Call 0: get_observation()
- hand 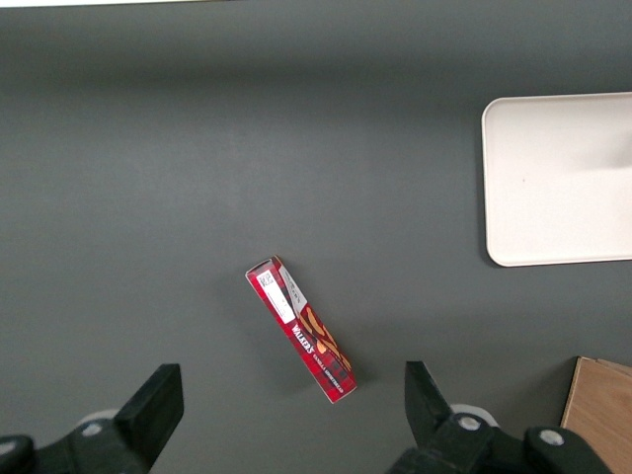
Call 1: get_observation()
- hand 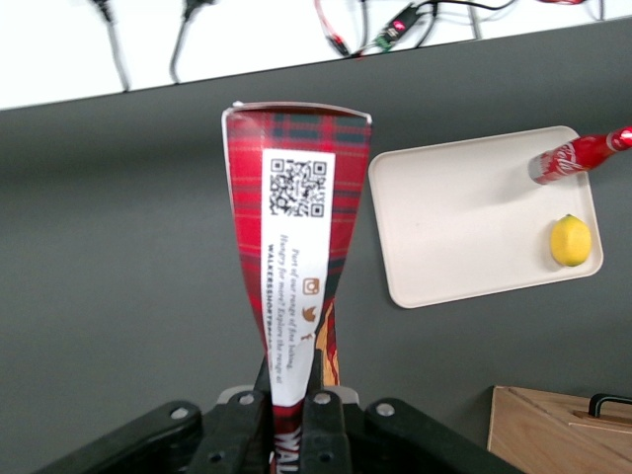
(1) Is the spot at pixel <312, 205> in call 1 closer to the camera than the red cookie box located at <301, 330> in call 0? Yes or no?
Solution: yes
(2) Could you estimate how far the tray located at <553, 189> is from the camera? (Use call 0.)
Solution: 61.1 centimeters
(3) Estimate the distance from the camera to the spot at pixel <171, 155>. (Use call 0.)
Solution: 60.2 centimeters
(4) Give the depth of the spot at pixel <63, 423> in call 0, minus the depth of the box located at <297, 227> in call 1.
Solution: 51.1 centimeters
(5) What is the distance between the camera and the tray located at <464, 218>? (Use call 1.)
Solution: 65.4 centimeters
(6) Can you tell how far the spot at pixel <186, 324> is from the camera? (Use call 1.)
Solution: 63.3 centimeters
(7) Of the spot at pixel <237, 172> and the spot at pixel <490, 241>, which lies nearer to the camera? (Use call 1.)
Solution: the spot at pixel <237, 172>
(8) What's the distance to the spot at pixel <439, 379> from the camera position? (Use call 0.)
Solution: 62.0 centimeters
